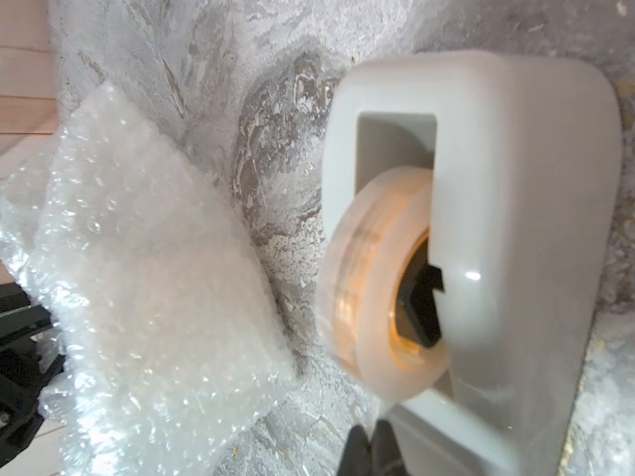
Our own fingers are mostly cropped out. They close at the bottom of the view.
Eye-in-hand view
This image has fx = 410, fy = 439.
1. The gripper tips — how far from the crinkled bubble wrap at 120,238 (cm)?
14.1 cm.
